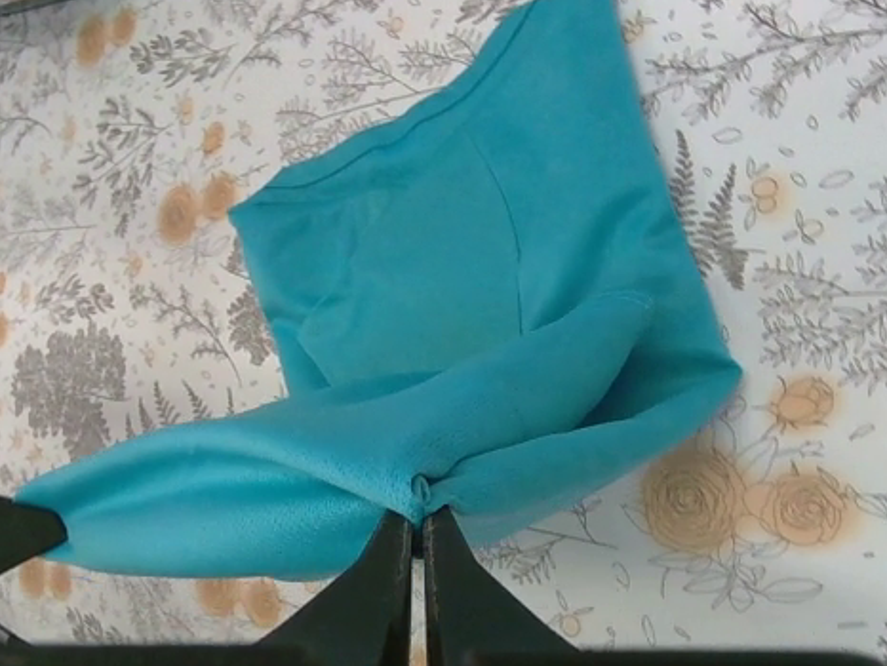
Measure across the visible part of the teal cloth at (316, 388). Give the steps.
True size ≈ 27.3 cm
Edge pixels: (69, 532), (665, 187)
Apparent size = √((665 − 69)² + (532 − 187)²) = 689 px
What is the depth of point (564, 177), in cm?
32.2
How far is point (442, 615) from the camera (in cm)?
8.8
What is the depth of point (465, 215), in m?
0.35
